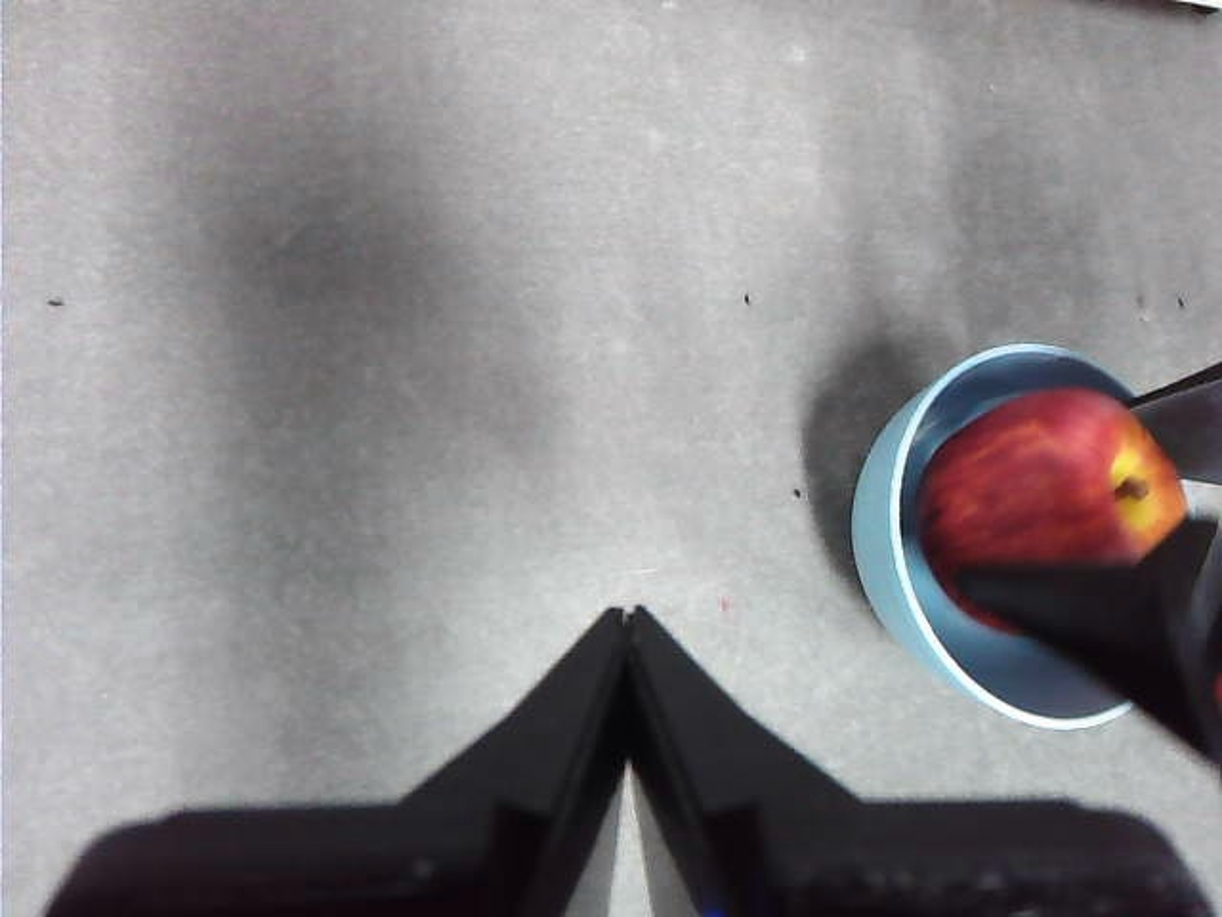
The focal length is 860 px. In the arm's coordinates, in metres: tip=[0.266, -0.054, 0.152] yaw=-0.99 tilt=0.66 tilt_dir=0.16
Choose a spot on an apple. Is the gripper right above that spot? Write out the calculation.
Apple: pixel (1041, 488)
Spot straight below the gripper: (485, 651)
Gap right in the picture ≈ 0.143 m
Gap up in the picture ≈ 0.043 m
Picture right, in the arm's axes = (cos(yaw), sin(yaw)) = (cos(-0.99), sin(-0.99)) = (0.549, -0.836)
Picture up, in the arm's axes = (-sin(yaw), cos(yaw)) = (0.836, 0.549)
Move = gap right × picture right + gap up × picture up = 0.143 × (0.549, -0.836) + 0.043 × (0.836, 0.549) = (0.114, -0.096) m
New position = tip + move = (0.266, -0.054) + (0.114, -0.096) = (0.380, -0.150) m
Length of the move = √(0.114² + (-0.096)²) = 0.149 m
Lined up (within 0.02 m)? 0.149 ≥ 0.02, so no
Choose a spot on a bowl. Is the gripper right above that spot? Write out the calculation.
Bowl: pixel (881, 556)
Spot straight below the gripper: (485, 651)
Gap right in the picture ≈ 0.112 m
Gap up in the picture ≈ 0.027 m
Picture right, in the arm's axes = (cos(yaw), sin(yaw)) = (cos(-0.99), sin(-0.99)) = (0.549, -0.836)
Picture up, in the arm's axes = (-sin(yaw), cos(yaw)) = (0.836, 0.549)
Move = gap right × picture right + gap up × picture up = 0.112 × (0.549, -0.836) + 0.027 × (0.836, 0.549) = (0.084, -0.079) m
New position = tip + move = (0.266, -0.054) + (0.084, -0.079) = (0.350, -0.133) m
Length of the move = √(0.084² + (-0.079)²) = 0.115 m
Lined up (within 0.02 m)? 0.115 ≥ 0.02, so no
